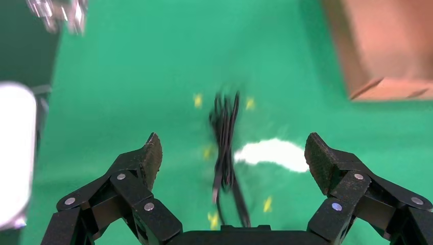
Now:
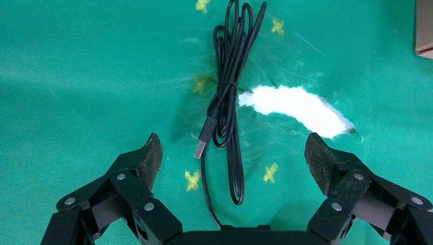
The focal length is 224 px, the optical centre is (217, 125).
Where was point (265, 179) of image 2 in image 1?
[265, 210]
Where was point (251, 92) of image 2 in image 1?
[241, 150]
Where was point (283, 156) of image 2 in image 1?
[275, 190]
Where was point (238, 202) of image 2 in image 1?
hidden
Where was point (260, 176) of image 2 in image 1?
[260, 209]
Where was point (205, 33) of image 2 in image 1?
[203, 119]
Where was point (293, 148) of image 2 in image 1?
[280, 183]
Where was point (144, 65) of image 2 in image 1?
[168, 148]
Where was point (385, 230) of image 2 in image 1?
on the gripper
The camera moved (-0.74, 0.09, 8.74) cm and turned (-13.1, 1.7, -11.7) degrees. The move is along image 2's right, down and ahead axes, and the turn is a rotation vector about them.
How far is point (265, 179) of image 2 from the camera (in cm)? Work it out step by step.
In image 1: (265, 210)
Lens distortion: small
With the camera's turn undone = (265, 210) rotated by (13.1, -1.7, 11.7) degrees = (243, 162)
Disparity in x = 243 − 265 = -22 px
Pixels from centre = 243 − 217 = 26 px
Depth = (focal length × move right − pixels from centre × move ahead) / disparity = (224 × (-0.74) − 26 × 8.74) / (-22) = (-165.76 − 227.24) / (-22) = -393 / (-22) = 17.9 cm
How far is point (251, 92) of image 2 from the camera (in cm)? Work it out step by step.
In image 1: (241, 150)
Lens distortion: small
With the camera's turn undone = (241, 150) rotated by (13.1, -1.7, 11.7) degrees = (234, 103)
Disparity in x = 234 − 251 = -17 px
Pixels from centre = 234 − 217 = 17 px
Depth = (focal length × move right − pixels from centre × move ahead) / disparity = (224 × (-0.74) − 17 × 8.74) / (-17) = (-165.76 − 148.58) / (-17) = -314.34 / (-17) = 18.5 cm
